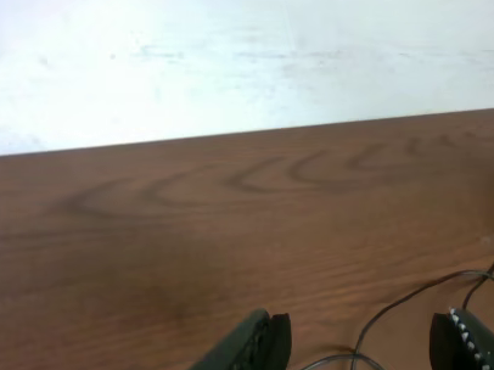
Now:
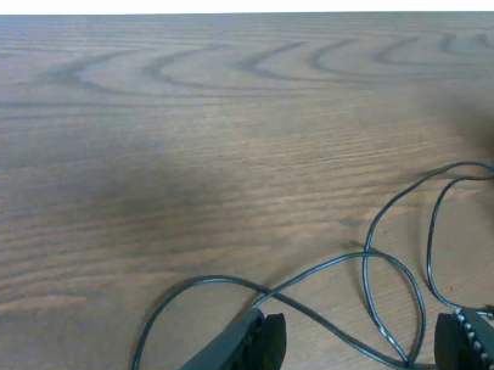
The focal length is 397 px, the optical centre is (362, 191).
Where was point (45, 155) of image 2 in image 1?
[50, 280]
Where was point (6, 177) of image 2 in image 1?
[13, 305]
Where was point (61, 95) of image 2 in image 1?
[67, 223]
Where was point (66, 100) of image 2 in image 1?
[71, 227]
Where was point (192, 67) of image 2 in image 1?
[185, 188]
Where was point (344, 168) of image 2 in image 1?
[323, 271]
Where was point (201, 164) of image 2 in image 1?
[191, 278]
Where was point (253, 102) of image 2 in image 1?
[239, 216]
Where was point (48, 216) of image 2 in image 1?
[49, 339]
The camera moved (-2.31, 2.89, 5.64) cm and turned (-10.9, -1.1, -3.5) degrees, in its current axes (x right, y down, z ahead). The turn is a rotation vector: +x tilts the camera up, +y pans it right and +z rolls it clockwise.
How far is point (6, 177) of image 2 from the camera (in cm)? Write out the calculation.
Same point in image 1: (13, 305)
Lens distortion: too large to triangulate
Depth ≈ 35.8 cm
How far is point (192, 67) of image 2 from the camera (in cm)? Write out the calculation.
Same point in image 1: (185, 188)
Lens distortion: small
Without the rotation = (185, 188) rotated by (10.9, 1.1, 3.5) degrees = (193, 101)
Parallax in y = 101 − 67 = 34 px
Pixels from centre = 101 − 191 = -90 px
Depth = (focal length × move down − pixels from centre × move ahead) ÷ parallax = (397 × 2.89 − (-90) × 5.64) ÷ 34 = (1147.33 − (-507.6)) ÷ 34 = 1654.93 ÷ 34 = 48.7 cm
